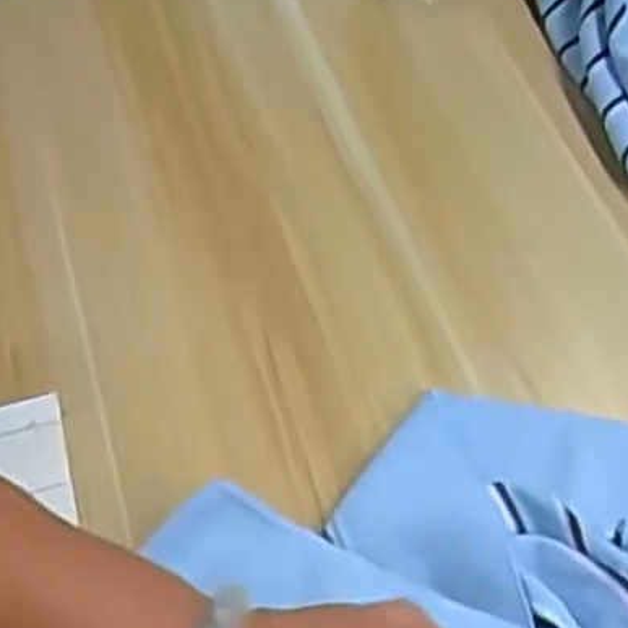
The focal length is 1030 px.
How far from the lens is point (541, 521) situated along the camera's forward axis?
549mm

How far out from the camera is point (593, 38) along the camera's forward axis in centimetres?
73.1

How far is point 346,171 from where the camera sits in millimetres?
807

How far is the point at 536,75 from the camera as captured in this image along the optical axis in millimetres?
738

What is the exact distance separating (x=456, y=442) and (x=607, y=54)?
0.315m

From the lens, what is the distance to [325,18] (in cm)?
87.3

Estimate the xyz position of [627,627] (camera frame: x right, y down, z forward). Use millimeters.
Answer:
(149, 148, 507)

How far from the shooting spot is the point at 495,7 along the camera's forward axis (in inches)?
29.87

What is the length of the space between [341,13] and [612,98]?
263mm

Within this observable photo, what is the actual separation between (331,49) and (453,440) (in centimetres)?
43.7

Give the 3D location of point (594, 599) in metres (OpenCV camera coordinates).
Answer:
(0.137, 0.138, 0.518)

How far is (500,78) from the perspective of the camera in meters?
0.756

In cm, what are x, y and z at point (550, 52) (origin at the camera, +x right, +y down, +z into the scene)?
(17.2, -18.9, 73.5)

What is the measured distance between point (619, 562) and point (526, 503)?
0.054m

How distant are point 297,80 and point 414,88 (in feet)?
0.365

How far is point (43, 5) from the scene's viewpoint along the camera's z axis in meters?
0.799

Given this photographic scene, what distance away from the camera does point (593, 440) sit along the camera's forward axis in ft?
1.908
